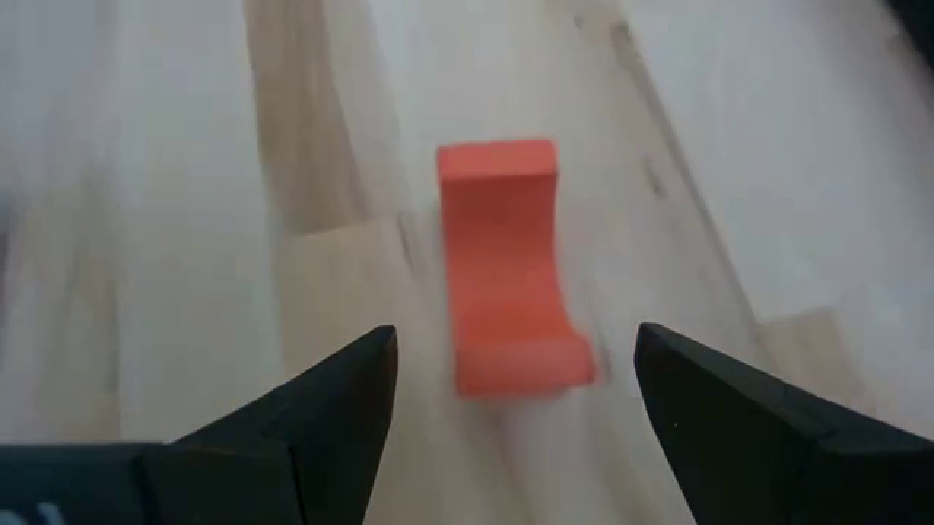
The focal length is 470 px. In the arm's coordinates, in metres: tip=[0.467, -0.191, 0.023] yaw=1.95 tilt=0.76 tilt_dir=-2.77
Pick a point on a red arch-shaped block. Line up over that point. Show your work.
Red arch-shaped block: at (502, 263)
Spot straight below the gripper: (519, 345)
Gap right in the image ≈ -0.003 m
Gap up in the image ≈ 0.022 m
Image right, in the arm's axes = (cos(yaw), sin(yaw)) = (cos(1.95), sin(1.95)) = (-0.370, 0.929)
Image up, in the arm's axes = (-sin(yaw), cos(yaw)) = (-0.929, -0.370)
Move = gap right × image right + gap up × image up = -0.003 × (-0.370, 0.929) + 0.022 × (-0.929, -0.370) = (-0.019, -0.011) m
Target = tip + move = (0.467, -0.191) + (-0.019, -0.011) = (0.448, -0.202) m
Length of the move = √((-0.019)² + (-0.011)²) = 0.022 m
Lined up to begin with (within 0.02 m)? 0.022 ≥ 0.02, so no
